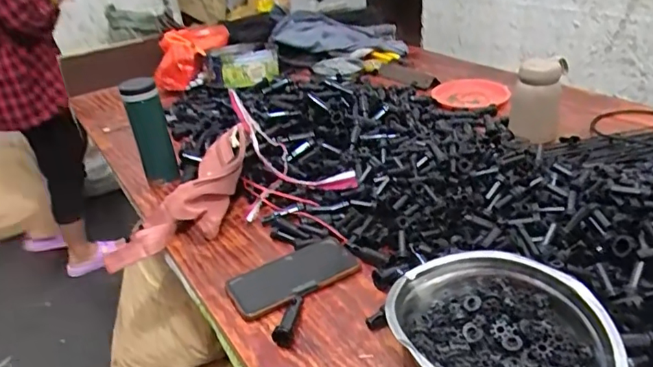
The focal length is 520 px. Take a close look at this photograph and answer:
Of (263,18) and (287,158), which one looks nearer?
(287,158)

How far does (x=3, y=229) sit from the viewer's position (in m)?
2.345

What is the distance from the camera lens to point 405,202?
2.361ft

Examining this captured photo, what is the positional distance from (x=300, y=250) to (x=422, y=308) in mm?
201

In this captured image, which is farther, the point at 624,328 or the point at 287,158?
the point at 287,158

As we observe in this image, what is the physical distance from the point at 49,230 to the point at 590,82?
7.994 ft

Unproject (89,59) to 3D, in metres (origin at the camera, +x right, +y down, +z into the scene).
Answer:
(-0.661, -0.346, 1.416)

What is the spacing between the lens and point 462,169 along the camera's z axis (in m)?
0.749

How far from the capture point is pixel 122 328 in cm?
113.8

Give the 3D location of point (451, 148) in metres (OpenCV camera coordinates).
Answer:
(0.189, -0.053, 0.785)

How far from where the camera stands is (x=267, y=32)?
1705 mm

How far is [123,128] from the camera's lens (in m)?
1.211

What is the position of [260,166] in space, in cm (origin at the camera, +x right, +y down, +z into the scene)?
(-11.5, -3.0, 89.2)

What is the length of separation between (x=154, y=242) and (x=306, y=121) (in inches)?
14.33

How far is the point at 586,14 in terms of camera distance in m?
2.196

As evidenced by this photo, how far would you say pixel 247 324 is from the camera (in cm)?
60.3

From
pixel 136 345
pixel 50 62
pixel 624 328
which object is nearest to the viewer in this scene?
pixel 624 328

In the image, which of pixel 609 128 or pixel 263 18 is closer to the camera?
pixel 609 128

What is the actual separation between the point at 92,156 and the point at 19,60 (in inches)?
40.97

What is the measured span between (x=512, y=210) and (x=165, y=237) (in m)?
0.493

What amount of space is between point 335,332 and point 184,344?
52.5cm

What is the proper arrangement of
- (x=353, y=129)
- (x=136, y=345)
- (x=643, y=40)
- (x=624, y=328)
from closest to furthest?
(x=624, y=328)
(x=353, y=129)
(x=136, y=345)
(x=643, y=40)

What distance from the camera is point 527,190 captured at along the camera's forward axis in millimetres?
716
